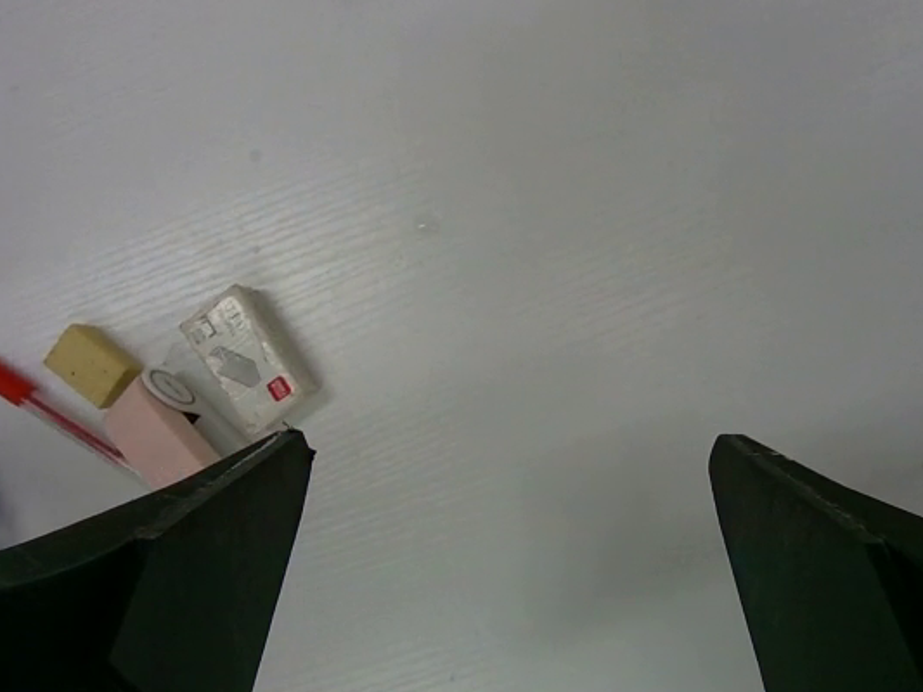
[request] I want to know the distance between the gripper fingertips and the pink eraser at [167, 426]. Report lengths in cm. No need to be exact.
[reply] 17 centimeters
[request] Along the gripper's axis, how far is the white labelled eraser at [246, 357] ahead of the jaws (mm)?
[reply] 96 millimeters
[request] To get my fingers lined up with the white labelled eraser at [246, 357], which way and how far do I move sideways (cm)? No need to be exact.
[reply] left 10 centimeters
